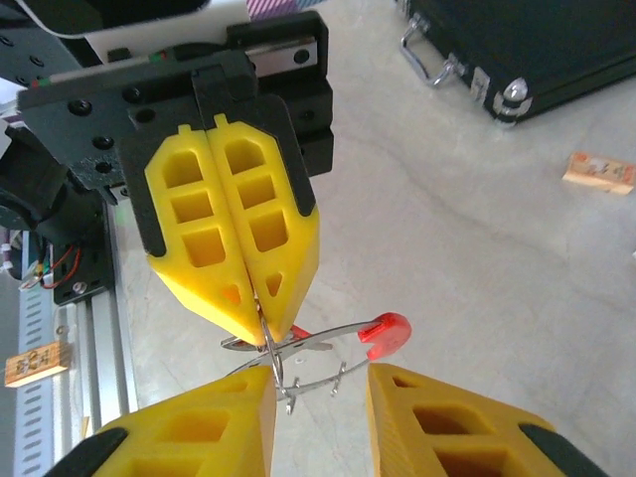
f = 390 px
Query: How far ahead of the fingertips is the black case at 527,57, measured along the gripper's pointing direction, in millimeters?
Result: 384 mm
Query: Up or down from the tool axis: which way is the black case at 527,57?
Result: up
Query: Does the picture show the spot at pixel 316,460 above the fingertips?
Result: no
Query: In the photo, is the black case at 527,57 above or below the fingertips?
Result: above
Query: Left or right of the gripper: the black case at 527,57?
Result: right
